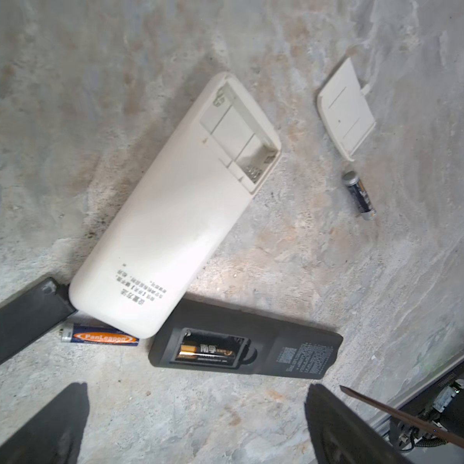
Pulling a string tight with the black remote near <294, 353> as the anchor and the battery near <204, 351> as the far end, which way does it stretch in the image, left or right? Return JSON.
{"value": "left"}

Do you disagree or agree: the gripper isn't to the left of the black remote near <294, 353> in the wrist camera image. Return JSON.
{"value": "disagree"}

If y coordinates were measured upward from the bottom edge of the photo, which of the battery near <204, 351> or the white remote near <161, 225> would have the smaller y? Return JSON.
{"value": "the battery"}

